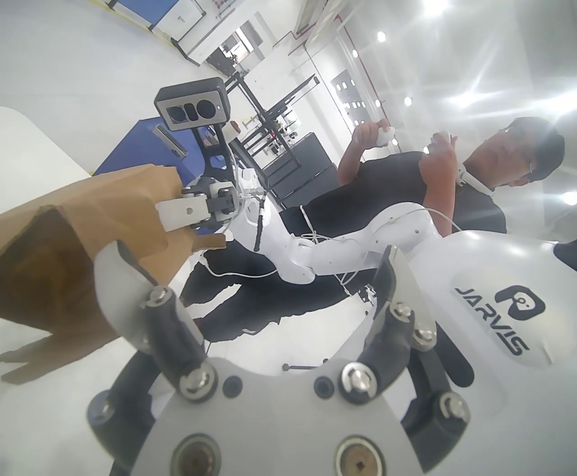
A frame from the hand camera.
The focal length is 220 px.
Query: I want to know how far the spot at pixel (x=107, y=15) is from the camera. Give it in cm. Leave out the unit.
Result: 282.7
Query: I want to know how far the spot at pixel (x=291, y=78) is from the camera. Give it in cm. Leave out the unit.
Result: 619.8
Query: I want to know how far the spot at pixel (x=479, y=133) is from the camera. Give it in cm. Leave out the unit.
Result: 408.6
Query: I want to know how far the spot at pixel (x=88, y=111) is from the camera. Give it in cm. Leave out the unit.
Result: 159.5
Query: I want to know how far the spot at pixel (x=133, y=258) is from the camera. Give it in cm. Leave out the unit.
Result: 9.2
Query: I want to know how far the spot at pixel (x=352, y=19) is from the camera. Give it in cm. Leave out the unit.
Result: 523.8
